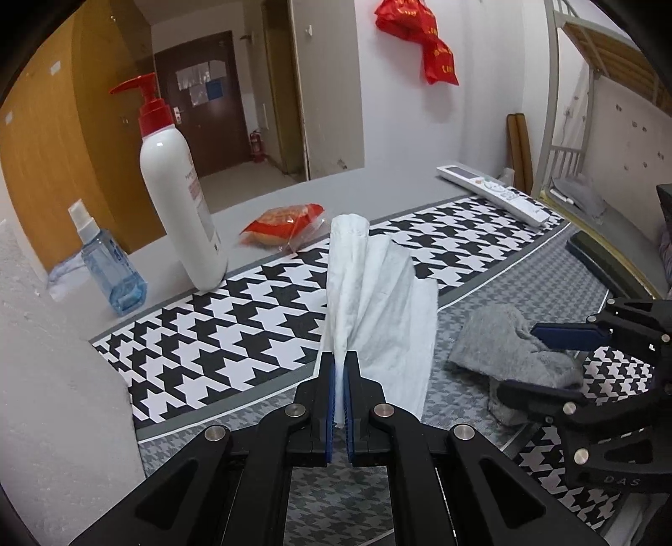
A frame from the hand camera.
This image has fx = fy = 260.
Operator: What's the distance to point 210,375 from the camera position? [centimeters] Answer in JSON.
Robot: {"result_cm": 15.6}
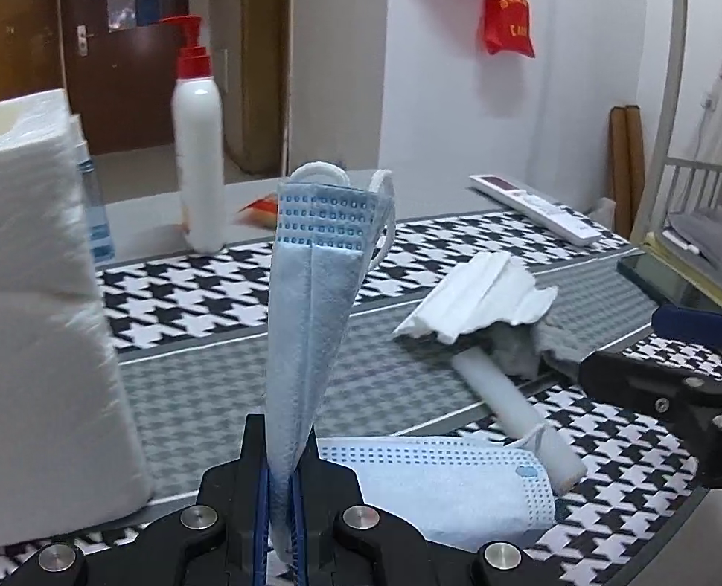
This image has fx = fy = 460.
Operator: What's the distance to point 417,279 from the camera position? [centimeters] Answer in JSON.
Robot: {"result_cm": 36.7}
